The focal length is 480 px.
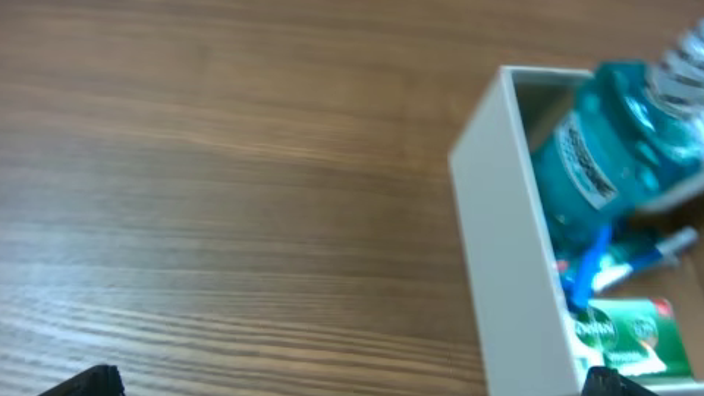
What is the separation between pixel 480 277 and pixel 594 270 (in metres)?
0.074

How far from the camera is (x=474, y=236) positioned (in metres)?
0.318

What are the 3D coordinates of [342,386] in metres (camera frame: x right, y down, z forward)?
(-0.006, 0.114, 0.282)

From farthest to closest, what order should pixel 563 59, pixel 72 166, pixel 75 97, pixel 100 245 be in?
pixel 563 59, pixel 75 97, pixel 72 166, pixel 100 245

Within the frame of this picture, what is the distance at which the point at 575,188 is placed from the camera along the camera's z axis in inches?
11.15

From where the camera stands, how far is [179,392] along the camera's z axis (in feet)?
0.880

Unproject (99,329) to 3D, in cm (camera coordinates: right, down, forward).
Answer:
(-15.0, 7.8, 27.8)

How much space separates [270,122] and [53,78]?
0.163 meters

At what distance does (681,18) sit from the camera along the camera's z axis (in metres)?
0.498

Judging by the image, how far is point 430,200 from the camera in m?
0.352

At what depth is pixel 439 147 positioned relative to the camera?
0.376 meters

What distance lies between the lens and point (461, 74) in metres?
0.416

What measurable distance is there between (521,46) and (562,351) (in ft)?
1.040

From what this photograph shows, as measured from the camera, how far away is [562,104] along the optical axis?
314 mm

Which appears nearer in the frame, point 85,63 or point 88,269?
point 88,269

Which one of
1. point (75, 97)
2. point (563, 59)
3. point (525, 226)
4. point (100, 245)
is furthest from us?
point (563, 59)

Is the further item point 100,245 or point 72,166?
point 72,166

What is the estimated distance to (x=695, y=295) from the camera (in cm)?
34.4

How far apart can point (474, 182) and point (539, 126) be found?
0.212ft

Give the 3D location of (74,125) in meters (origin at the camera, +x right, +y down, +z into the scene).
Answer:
(-0.197, -0.051, 0.340)

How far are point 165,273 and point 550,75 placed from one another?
0.267 meters

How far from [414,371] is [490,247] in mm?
91
